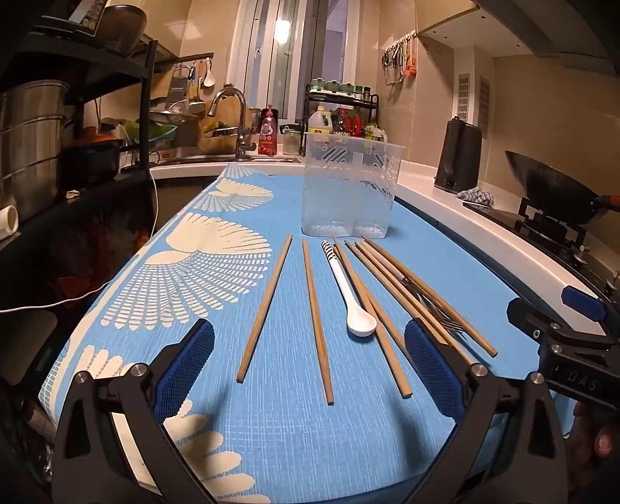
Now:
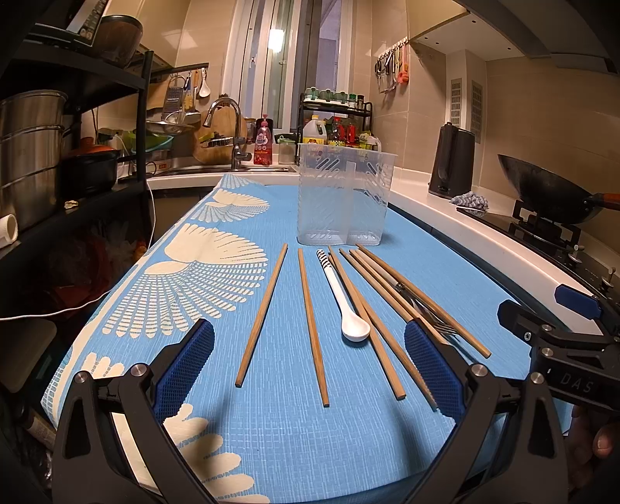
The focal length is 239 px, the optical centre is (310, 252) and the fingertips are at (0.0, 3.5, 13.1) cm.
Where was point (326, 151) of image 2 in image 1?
[332, 141]
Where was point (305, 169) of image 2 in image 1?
[310, 159]
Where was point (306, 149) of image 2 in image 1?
[312, 139]
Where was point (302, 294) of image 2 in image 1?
[306, 286]
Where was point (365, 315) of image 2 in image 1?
[371, 308]
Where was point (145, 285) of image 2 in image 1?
[146, 275]
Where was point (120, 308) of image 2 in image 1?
[119, 299]
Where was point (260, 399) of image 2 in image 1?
[262, 395]
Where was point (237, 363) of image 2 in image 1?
[238, 357]
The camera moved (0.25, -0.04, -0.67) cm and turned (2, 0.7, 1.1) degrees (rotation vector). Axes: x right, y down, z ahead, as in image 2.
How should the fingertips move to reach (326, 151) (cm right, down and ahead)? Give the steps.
Match in image 1: (332, 141)
Lens distortion: small
Without the rotation = (332, 141) rotated by (-2, -0.7, -1.1) degrees = (327, 151)
Shift in x = 327 - 326 = 1 px, too small to triangulate
Estimated depth ≈ 32.2 cm
Right of the camera ≈ 2.4 cm
Down from the camera ≈ -14.6 cm
From the fingertips = (right, down, depth) - fingertips = (2.4, -14.6, 32.2) - (0.0, 3.5, 13.1) = (2.4, -18.1, 19.1) cm
Would the fingertips close on that exact spot? no
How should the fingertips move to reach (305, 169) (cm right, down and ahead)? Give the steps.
Match in image 1: (310, 159)
Lens distortion: small
Without the rotation = (310, 159) rotated by (-2, -0.7, -1.1) degrees = (305, 169)
Shift in x = 305 - 305 = 0 px, too small to triangulate
Estimated depth ≈ 33.4 cm
Right of the camera ≈ -0.7 cm
Down from the camera ≈ -12.1 cm
From the fingertips = (right, down, depth) - fingertips = (-0.7, -12.1, 33.4) - (0.0, 3.5, 13.1) = (-0.7, -15.6, 20.3) cm
Would the fingertips close on that exact spot? no
